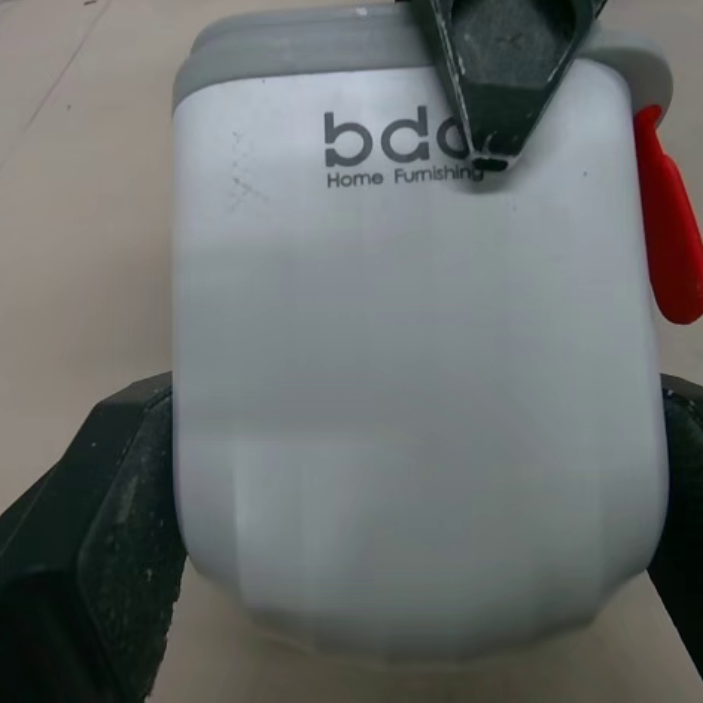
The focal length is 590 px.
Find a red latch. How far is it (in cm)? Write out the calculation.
Pixel: (681, 277)
Edge pixels: (644, 110), (691, 322)
Size in pixels = sqrt((691 - 644)^2 + (322 - 110)^2) = 217 px
Actual size: about 3.2 cm
Distance = focal length * actual size / size in pixels = 590 * 3.2 / 217 = 8.7 cm
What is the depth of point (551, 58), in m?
0.07
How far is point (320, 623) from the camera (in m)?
0.07
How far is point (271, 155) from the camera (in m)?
0.07
